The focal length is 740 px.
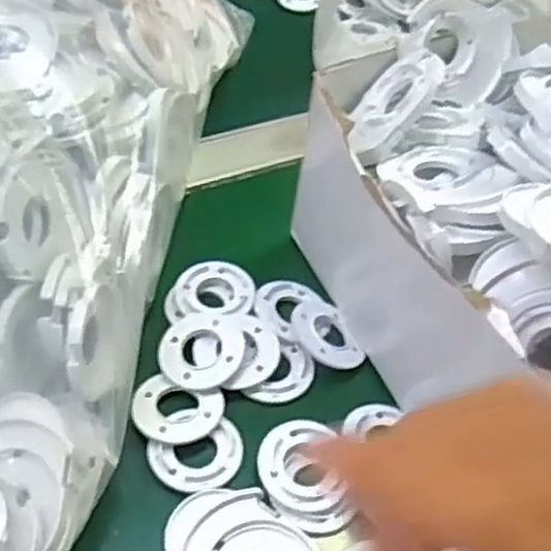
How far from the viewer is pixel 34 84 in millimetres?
351

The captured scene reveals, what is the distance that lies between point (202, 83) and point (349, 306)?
0.177 m

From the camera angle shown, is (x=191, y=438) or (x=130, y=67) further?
(x=130, y=67)

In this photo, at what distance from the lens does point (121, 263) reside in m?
0.358

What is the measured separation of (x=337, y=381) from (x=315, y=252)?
79 mm

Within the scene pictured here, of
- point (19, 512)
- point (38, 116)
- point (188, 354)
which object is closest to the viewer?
point (19, 512)

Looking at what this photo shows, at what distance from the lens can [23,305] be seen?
31.7cm

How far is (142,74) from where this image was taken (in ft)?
1.346

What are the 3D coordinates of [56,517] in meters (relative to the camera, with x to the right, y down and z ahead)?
(-0.085, 0.094, 0.289)

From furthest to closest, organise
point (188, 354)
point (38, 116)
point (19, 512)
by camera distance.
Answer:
1. point (188, 354)
2. point (38, 116)
3. point (19, 512)

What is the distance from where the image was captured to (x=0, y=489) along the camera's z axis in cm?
29.0

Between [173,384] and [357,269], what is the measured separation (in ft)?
0.399

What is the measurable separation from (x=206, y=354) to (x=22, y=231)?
0.116 metres

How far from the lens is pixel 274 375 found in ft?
1.261

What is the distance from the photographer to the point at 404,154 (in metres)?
0.348

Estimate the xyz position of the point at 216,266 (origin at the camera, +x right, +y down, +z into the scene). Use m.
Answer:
(-0.033, -0.005, 0.420)

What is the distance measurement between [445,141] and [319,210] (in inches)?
3.55

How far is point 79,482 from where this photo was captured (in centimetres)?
30.2

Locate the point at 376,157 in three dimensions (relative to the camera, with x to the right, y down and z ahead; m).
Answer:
(0.047, -0.054, 0.340)

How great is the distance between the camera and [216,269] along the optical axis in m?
0.419

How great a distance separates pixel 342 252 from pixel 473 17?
142 millimetres

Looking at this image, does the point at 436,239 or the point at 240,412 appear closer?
the point at 436,239
